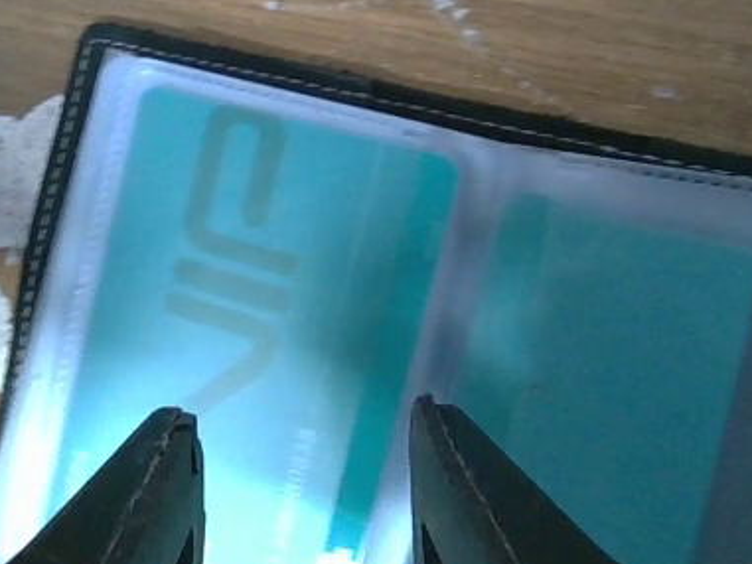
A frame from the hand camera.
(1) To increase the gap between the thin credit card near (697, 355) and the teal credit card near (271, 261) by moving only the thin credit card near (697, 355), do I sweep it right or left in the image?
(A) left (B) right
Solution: B
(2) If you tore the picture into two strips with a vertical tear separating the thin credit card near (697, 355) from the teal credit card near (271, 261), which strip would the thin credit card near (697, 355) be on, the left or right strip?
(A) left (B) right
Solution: B
